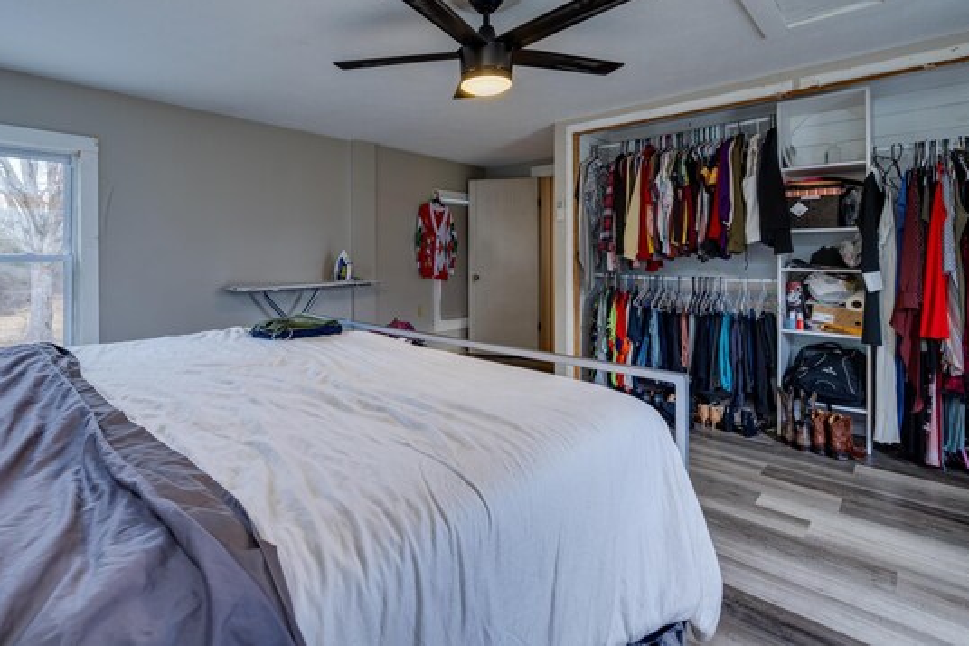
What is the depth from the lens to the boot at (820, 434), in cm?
275.0
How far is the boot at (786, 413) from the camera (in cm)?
290.0
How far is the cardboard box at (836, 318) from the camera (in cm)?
282.4
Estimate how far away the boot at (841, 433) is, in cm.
268.9
